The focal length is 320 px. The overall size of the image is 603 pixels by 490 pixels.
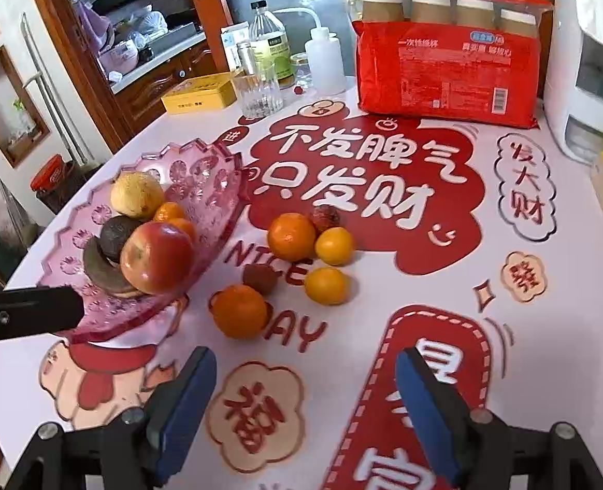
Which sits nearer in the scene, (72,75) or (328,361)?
(328,361)

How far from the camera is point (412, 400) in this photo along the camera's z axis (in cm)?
9.3

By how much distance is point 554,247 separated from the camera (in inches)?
10.12

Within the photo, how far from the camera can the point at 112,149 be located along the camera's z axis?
1240 millimetres

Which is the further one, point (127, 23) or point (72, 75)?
point (127, 23)

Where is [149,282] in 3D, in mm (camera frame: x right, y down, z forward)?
(-133, 31, 254)

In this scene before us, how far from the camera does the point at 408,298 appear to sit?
260mm

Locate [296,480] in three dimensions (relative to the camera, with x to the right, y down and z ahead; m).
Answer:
(-0.004, 0.168, 0.181)

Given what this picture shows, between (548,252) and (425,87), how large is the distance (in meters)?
0.29

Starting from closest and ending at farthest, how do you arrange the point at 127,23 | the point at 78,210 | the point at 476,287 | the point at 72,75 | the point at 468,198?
the point at 476,287 < the point at 468,198 < the point at 78,210 < the point at 72,75 < the point at 127,23

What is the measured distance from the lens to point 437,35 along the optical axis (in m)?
0.33

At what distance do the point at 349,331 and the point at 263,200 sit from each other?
0.644 ft

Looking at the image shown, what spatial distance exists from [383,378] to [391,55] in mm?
409

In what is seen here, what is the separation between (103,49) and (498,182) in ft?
5.53

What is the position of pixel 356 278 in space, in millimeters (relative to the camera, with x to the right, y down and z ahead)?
(50, 30, 284)

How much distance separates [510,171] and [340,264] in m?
0.26

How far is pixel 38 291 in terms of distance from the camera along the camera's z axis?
0.10 metres

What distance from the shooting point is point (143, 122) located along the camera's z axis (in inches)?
53.17

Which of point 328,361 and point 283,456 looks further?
point 328,361

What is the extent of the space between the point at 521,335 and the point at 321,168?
300mm

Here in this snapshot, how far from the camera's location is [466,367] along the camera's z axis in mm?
210

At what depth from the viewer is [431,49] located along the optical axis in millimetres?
352

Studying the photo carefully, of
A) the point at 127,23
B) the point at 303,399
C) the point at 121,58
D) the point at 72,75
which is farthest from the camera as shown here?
the point at 127,23
